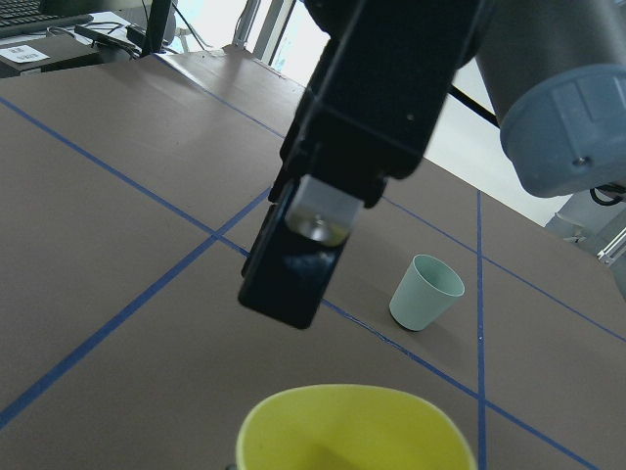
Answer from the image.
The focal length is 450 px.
Would pushing the yellow cup at [316, 426] to the right, as seen from the camera, move it toward the green cup at [431, 286]? yes
From the camera's view, which side of the yellow cup at [316, 426] faces away from the green cup at [431, 286], right or left, so a sideways reach there won't hit the green cup at [431, 286]? left
